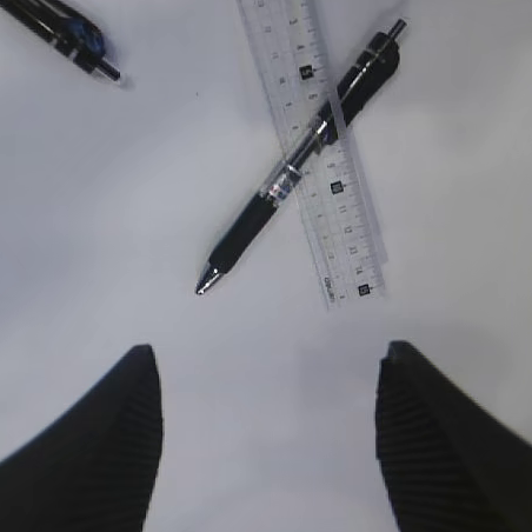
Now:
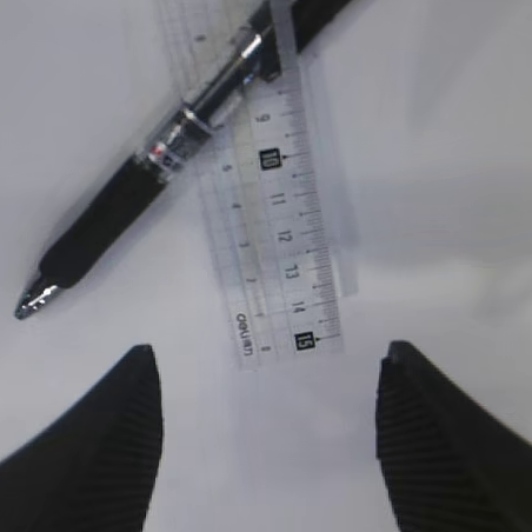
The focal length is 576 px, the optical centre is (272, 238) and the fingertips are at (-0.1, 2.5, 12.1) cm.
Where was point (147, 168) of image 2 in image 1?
[268, 199]
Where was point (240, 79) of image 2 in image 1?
[316, 145]
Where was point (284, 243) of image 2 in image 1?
[347, 233]
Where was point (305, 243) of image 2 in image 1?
[359, 233]
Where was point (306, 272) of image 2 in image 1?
[361, 249]
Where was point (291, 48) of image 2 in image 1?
[343, 126]
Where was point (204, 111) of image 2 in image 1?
[297, 164]
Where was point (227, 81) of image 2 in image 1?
[309, 147]
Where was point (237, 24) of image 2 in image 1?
[312, 116]
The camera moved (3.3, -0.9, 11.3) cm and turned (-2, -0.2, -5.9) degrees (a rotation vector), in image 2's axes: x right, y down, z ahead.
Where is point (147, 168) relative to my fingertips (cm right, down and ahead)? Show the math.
Same point in image 1: (268, 199)
Lens distortion: small
With the camera's turn undone = (268, 199) rotated by (2, 0.2, 5.9) degrees = (275, 179)
Parallax in x = 275 - 147 = 128 px
Pixels from centre = 275 - 272 = 3 px
Depth = (focal length * move right - pixels from centre * move ahead) / parallax = (576 * 3.3 - 3 * 11.3) / 128 = (1900.8 - 33.9) / 128 = 1866.9 / 128 = 14.6 cm
Right of the camera = (x - centre x) * depth / focal length = (147 - 272) * 14.6 / 576 = -3.2 cm
Down from the camera = (y - centre y) * depth / focal length = (168 - 238) * 14.6 / 576 = -1.8 cm
From the fingertips = (right, down, depth) - fingertips = (-3.2, -1.8, 14.6) - (-0.1, 2.5, 12.1) = (-3.1, -4.3, 2.5) cm
If I closed now, would that point be between the fingertips? no
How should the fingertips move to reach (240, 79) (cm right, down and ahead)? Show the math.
Same point in image 1: (316, 145)
Lens distortion: small
With the camera's turn undone = (316, 145) rotated by (2, 0.2, 5.9) degrees = (329, 129)
Parallax in x = 329 - 240 = 89 px
Pixels from centre = 329 - 272 = 57 px
Depth = (focal length * move right - pixels from centre * move ahead) / parallax = (576 * 3.3 - 57 * 11.3) / 89 = (1900.8 - 644.1) / 89 = 1256.7 / 89 = 14.1 cm
Right of the camera = (x - centre x) * depth / focal length = (240 - 272) * 14.1 / 576 = -0.8 cm
Down from the camera = (y - centre y) * depth / focal length = (79 - 238) * 14.1 / 576 = -3.9 cm
From the fingertips = (right, down, depth) - fingertips = (-0.8, -3.9, 14.1) - (-0.1, 2.5, 12.1) = (-0.7, -6.4, 2.0) cm
If I closed now, would that point be between the fingertips? no
